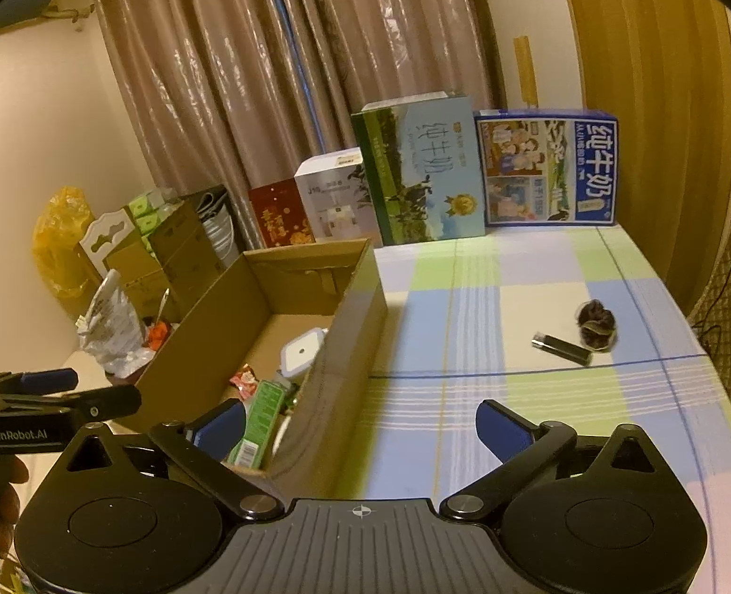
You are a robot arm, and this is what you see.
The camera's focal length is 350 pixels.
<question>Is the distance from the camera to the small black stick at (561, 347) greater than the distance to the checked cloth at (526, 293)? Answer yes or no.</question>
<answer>no</answer>
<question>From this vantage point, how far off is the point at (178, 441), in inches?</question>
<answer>Somewhere near 2.9 in.</answer>
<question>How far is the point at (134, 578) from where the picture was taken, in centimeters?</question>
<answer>About 3.0 cm.</answer>
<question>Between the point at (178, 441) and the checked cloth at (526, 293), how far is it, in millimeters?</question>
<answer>They're about 518 mm apart.</answer>
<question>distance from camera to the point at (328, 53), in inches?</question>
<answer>Close to 47.8 in.</answer>
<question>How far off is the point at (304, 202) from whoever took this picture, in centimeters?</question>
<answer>Looks like 66.3 cm.</answer>
